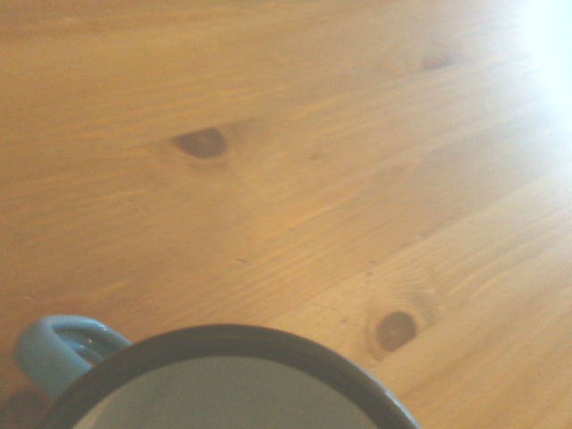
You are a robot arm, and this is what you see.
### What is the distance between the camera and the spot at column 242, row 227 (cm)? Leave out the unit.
25.5

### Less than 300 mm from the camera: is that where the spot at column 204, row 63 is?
yes

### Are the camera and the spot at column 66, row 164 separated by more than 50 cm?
no

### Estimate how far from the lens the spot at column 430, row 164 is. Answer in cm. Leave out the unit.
33.7

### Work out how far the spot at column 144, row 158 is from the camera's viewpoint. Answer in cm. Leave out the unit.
23.2

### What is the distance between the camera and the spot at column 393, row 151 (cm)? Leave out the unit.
31.9

